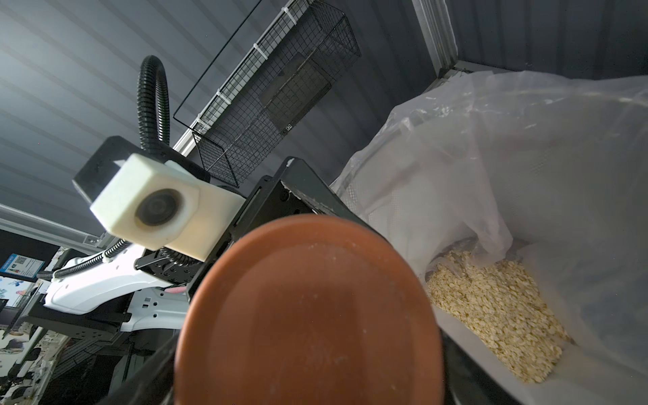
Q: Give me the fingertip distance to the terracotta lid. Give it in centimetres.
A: 3.2 cm
